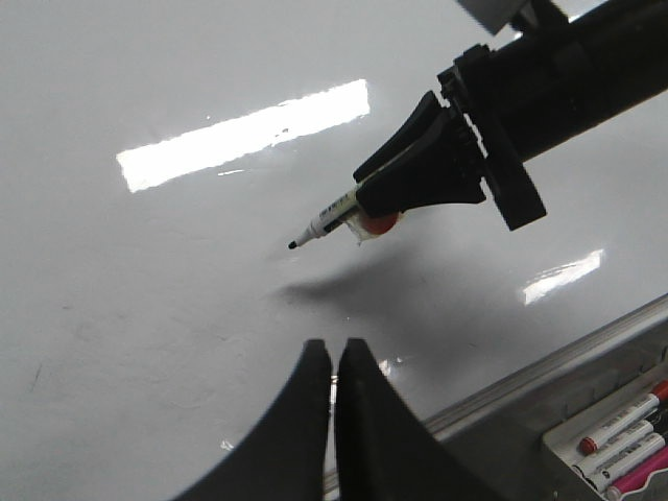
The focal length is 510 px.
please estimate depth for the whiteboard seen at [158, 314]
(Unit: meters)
Estimated at 0.337 m.

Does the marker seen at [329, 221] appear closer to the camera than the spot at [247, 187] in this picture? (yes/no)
yes

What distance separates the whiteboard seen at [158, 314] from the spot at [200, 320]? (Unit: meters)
Roughly 0.027 m.

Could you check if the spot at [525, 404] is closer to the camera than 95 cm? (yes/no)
yes

